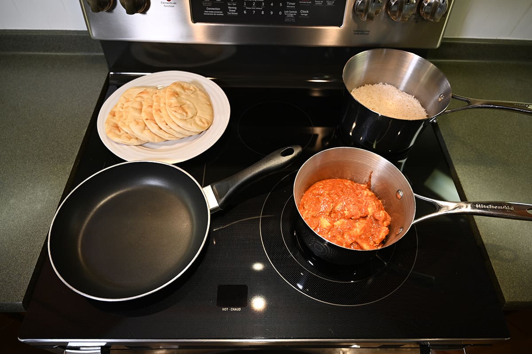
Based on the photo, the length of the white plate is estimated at 10.4 inches.
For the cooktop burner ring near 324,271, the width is 10.0 inches.
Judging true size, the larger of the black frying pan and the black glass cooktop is the black glass cooktop.
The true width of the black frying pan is 9.1 inches.
